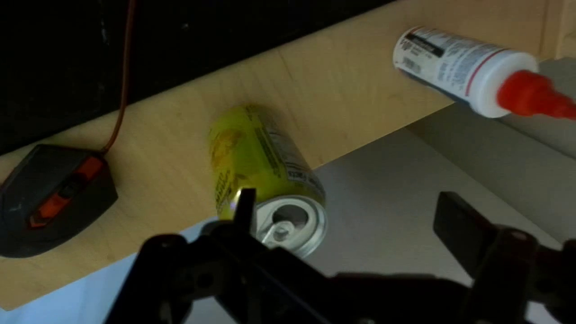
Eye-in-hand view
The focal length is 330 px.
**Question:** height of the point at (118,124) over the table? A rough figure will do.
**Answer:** roughly 0.00 m

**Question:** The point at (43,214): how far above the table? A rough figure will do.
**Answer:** roughly 0.03 m

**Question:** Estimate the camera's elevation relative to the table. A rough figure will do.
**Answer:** roughly 0.25 m

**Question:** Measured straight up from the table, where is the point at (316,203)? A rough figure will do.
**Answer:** roughly 0.12 m

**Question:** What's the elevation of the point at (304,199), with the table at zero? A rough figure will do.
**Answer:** roughly 0.11 m

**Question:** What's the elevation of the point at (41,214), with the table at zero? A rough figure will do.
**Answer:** roughly 0.03 m

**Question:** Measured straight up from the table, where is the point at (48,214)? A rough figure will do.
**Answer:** roughly 0.03 m

